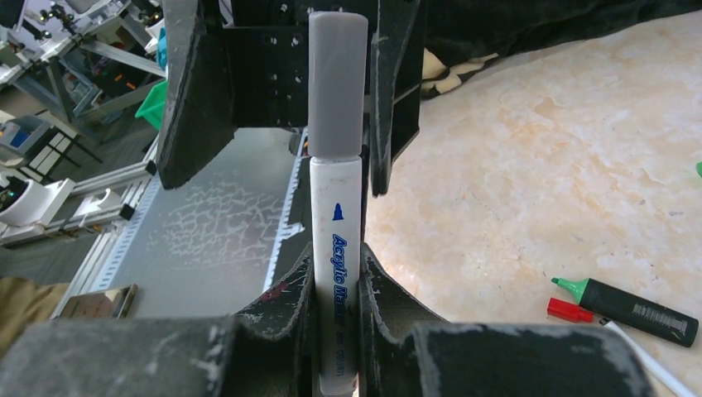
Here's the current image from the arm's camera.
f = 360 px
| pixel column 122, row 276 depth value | 61.7 centimeters |
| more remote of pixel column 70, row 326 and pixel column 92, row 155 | pixel column 92, row 155 |
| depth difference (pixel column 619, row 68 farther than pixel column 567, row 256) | 10.1 centimeters |
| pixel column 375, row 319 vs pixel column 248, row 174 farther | pixel column 248, row 174 |
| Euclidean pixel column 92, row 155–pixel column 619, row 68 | 396.3 centimeters |
